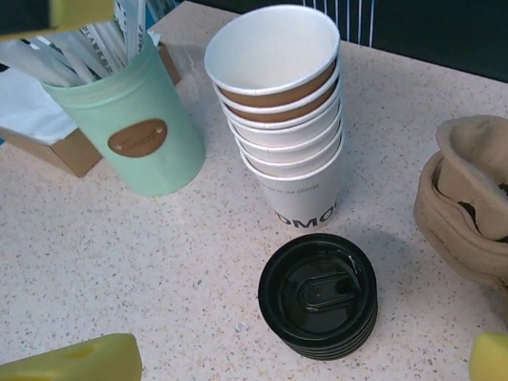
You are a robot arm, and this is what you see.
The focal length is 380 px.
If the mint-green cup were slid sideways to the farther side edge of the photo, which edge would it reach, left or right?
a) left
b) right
b
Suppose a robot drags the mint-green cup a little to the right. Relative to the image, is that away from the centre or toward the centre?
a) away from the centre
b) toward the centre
b
